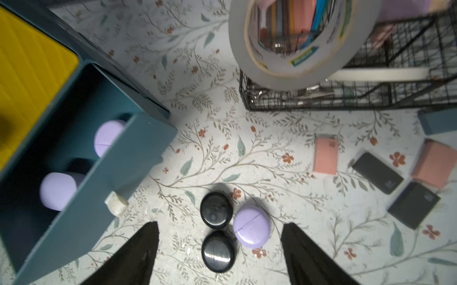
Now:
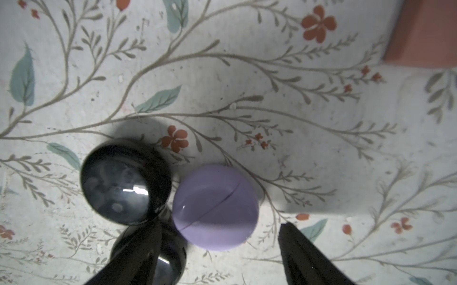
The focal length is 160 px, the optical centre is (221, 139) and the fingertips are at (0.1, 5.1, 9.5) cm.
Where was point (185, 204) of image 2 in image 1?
[238, 220]
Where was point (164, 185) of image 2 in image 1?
[231, 212]
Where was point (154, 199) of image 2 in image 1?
[227, 216]
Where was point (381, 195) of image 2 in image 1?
[332, 231]
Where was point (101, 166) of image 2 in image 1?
[211, 198]
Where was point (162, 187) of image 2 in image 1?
[230, 212]
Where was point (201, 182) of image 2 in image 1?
[246, 209]
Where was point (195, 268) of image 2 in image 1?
[237, 273]
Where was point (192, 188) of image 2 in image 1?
[241, 214]
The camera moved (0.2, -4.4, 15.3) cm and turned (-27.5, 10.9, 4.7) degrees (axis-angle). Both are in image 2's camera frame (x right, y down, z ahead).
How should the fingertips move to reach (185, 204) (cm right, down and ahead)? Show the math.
Match in image 1: (238, 220)
Lens distortion: small, but non-square pixels can throw off triangulation
Depth ~ 8.4 cm
Right of the camera ~ -1.9 cm
Down from the camera ~ 3.1 cm
Offset = (right, down, depth) - fingertips = (-1.9, 3.1, 8.4) - (0.1, 5.1, 9.5) = (-2.0, -2.0, -1.1) cm
Is that point where the fingertips would close? no
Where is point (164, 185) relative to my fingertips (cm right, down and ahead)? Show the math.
Match in image 1: (231, 212)
Lens distortion: small, but non-square pixels can throw off triangulation
Depth ~ 8.8 cm
Right of the camera ~ -3.1 cm
Down from the camera ~ 2.3 cm
Offset = (right, down, depth) - fingertips = (-3.1, 2.3, 8.8) - (0.1, 5.1, 9.5) = (-3.2, -2.8, -0.7) cm
Is that point where the fingertips would close? no
